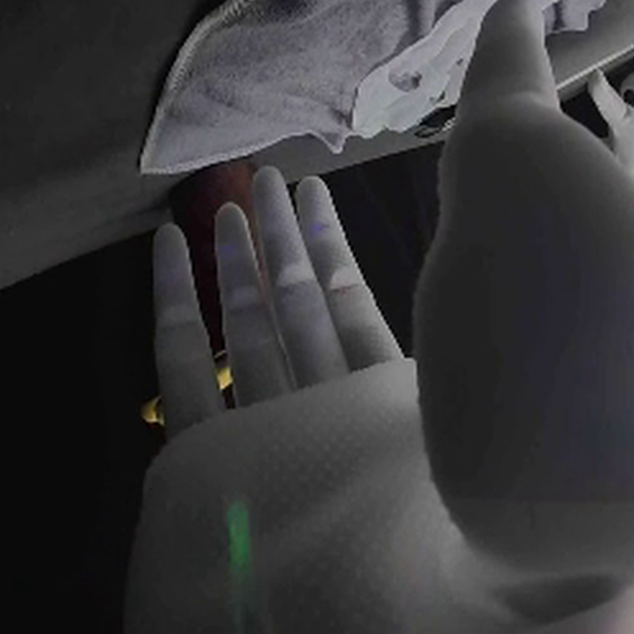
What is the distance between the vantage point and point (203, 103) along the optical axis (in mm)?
174

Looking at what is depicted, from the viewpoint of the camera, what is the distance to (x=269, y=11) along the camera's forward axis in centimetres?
12.0

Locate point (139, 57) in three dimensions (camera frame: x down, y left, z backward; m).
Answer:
(-0.079, 0.082, -0.123)

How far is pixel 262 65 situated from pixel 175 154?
8.6 cm

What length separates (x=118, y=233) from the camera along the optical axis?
337 mm

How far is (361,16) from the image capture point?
0.146 metres

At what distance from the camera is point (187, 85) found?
151 millimetres

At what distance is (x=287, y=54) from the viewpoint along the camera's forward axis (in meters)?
0.162

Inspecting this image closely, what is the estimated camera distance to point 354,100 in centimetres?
24.5

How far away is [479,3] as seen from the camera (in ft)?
0.504

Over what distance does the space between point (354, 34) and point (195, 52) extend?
0.088 m

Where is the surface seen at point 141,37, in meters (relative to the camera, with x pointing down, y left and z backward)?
(-0.080, 0.076, -0.113)

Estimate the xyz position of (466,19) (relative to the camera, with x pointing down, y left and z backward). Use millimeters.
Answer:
(-152, -90, -168)

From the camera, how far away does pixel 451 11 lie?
15.8 cm
